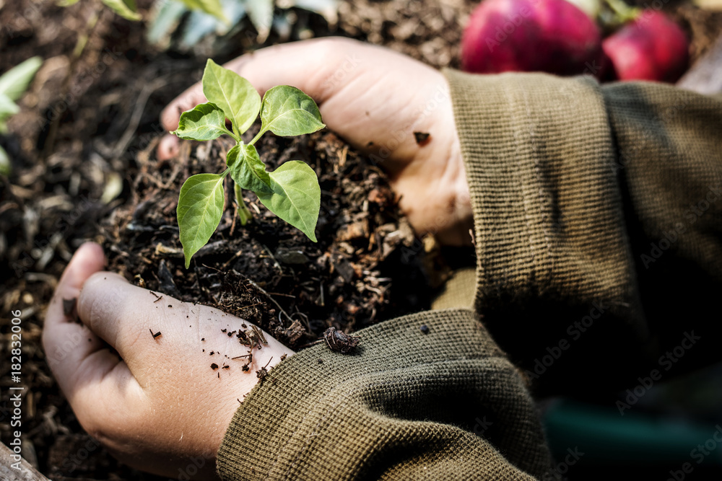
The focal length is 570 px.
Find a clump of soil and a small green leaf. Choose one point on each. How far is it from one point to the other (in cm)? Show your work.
Clump of soil: pixel (274, 246), depth ~ 21.7 cm
Small green leaf: pixel (199, 211), depth ~ 18.0 cm
Offset in the image plane ~ 2.1 cm
Depth offset = 21.7 - 18.0 = 3.7 cm
Distance = sqrt(offset in the image plane**2 + depth offset**2) = sqrt(2.1**2 + 3.7**2) = 4.3 cm
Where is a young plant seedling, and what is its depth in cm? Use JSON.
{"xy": [245, 157], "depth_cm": 18.4}
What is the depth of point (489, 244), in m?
0.223
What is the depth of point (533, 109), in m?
0.236
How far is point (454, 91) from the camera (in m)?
0.238
